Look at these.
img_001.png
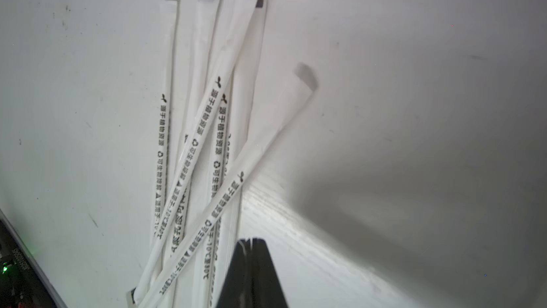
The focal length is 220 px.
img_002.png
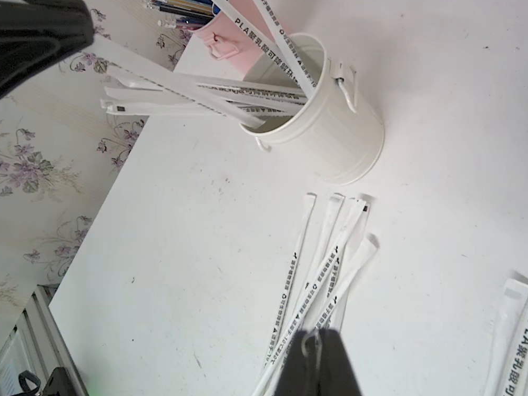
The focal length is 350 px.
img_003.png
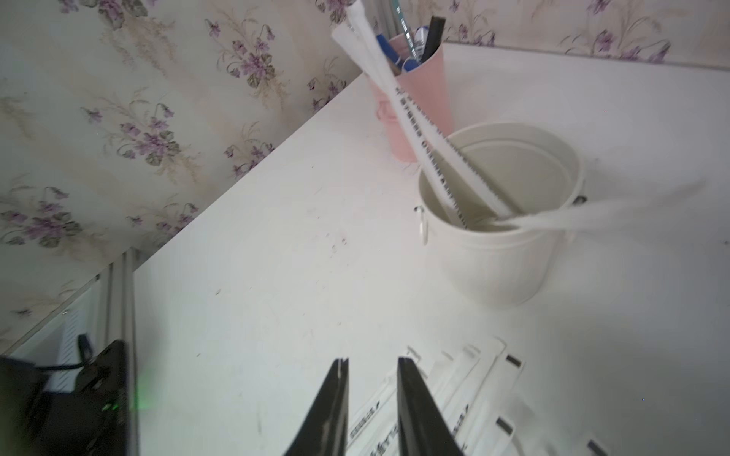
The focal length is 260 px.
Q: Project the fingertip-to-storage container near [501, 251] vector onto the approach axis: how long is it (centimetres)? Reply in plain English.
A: 6.8 cm ahead.
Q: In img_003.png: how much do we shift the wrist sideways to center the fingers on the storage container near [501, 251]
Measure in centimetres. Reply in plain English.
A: 7.9 cm right to line up with the storage container near [501, 251].
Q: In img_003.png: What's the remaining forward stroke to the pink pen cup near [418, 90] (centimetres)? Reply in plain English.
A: Approx. 25.1 cm.
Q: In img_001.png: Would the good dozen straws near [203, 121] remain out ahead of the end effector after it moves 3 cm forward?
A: Yes.
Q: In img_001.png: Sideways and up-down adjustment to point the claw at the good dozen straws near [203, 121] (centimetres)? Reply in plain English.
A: Just 2.7 cm left and 3.1 cm up.
